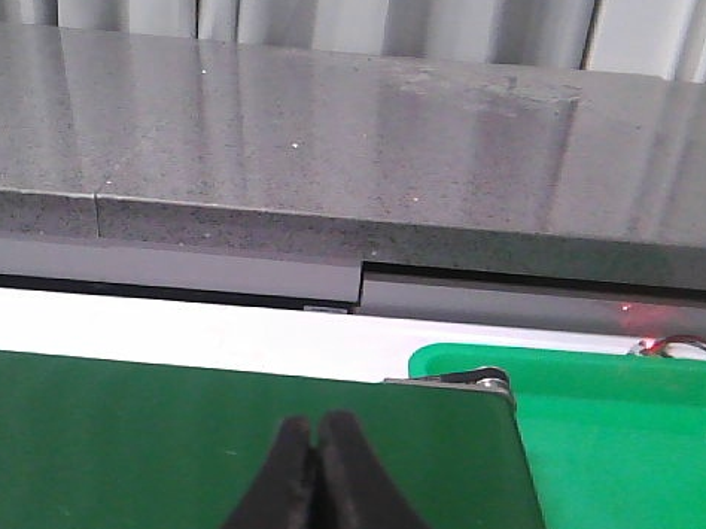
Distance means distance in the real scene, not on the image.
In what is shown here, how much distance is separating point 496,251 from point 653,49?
70.0 cm

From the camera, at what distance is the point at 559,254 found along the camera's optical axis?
1.985ft

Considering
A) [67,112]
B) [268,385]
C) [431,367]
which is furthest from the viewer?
[67,112]

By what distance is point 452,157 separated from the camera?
2.449 ft

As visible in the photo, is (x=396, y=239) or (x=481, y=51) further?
(x=481, y=51)

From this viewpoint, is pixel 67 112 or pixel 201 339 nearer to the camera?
pixel 201 339

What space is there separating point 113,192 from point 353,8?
64.8 centimetres

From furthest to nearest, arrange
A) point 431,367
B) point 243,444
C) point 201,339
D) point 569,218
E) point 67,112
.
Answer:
point 67,112, point 569,218, point 201,339, point 431,367, point 243,444

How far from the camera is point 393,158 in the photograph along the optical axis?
726 mm

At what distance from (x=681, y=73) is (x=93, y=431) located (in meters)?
1.065

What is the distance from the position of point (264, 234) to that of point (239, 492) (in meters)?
0.281

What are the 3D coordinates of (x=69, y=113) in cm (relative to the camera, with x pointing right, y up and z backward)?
(-29.6, 15.7, -75.6)

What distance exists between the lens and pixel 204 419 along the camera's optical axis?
0.394 meters

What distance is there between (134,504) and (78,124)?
1.631 ft

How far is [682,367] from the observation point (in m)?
0.553

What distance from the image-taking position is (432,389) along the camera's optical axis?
1.429 feet

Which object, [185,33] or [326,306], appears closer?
[326,306]

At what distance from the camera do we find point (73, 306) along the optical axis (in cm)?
60.7

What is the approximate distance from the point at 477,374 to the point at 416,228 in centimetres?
17.0

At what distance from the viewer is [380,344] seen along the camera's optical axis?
0.600 metres

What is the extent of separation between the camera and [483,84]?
102.0 centimetres

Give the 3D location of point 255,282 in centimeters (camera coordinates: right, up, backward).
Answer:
(-8.4, -1.5, -62.6)

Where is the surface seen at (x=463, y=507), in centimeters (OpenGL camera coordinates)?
(5.4, -11.8, -35.9)
